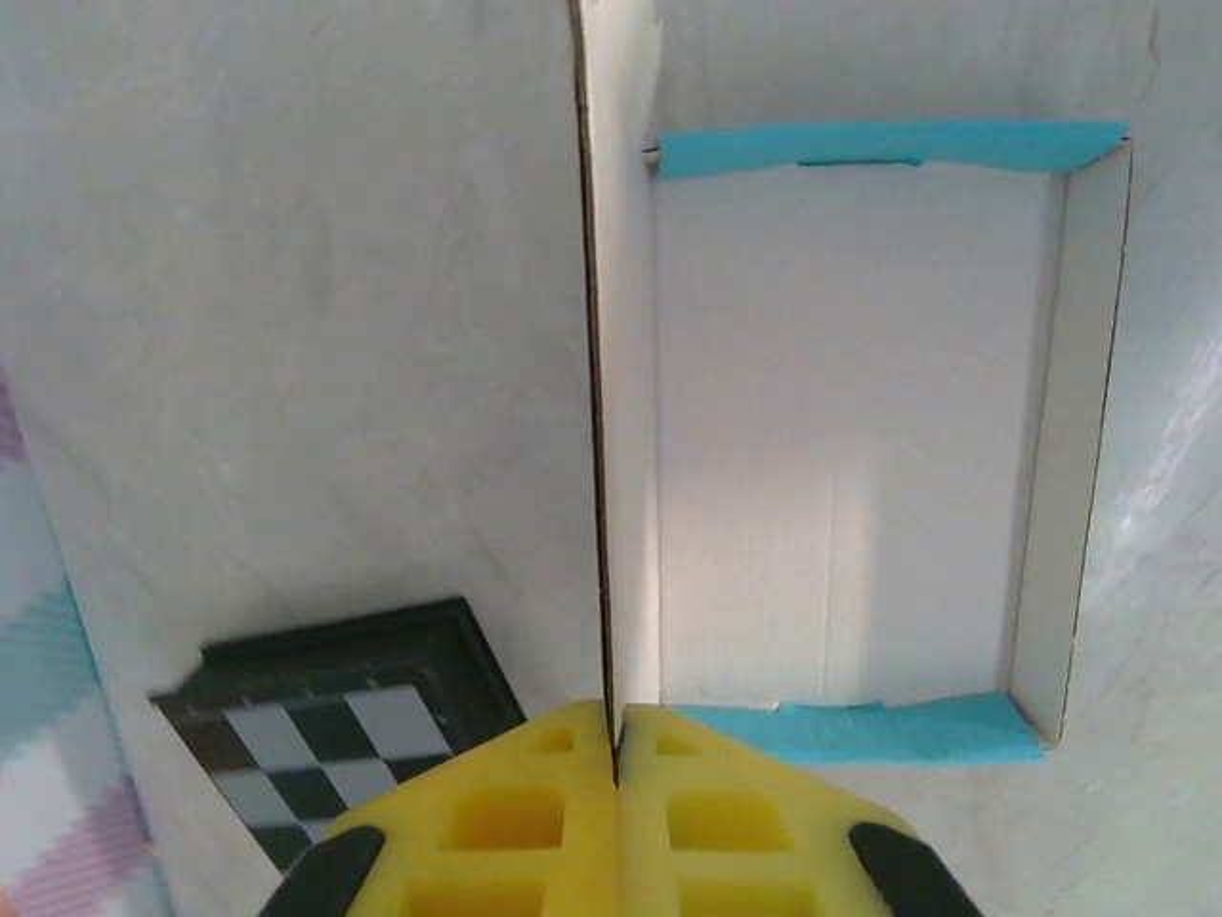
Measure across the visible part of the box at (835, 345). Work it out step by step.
True size ≈ 20.9 cm
Edges: (807, 704), (853, 125)
Apparent size = √((853 - 807)² + (704 - 125)²) = 581 px
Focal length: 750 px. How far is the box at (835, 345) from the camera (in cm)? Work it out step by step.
Distance = focal length · true size / apparent size = 750 · 20.9 / 581 = 27.0 cm
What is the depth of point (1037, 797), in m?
0.338
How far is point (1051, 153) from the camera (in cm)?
22.0
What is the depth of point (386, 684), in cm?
34.5
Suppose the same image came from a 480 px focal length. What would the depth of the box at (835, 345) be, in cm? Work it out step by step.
Distance = focal length · true size / apparent size = 480 · 20.9 / 581 = 17.3 cm
